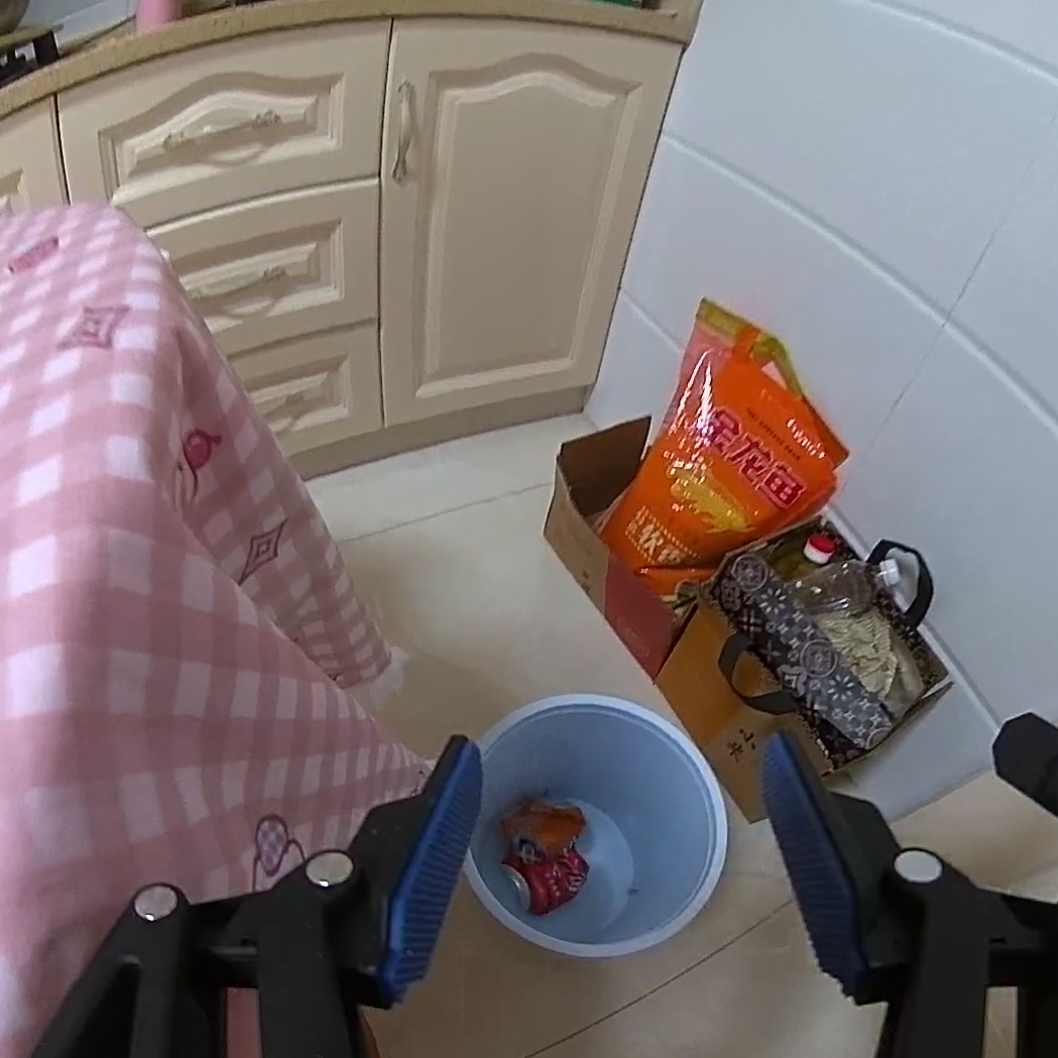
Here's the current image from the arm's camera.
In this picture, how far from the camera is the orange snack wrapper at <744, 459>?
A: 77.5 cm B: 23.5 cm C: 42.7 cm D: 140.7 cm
A: 77.5 cm
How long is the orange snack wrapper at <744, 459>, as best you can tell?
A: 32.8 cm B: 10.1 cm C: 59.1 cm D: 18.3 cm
A: 32.8 cm
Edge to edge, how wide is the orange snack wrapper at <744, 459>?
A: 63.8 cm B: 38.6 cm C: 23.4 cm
C: 23.4 cm
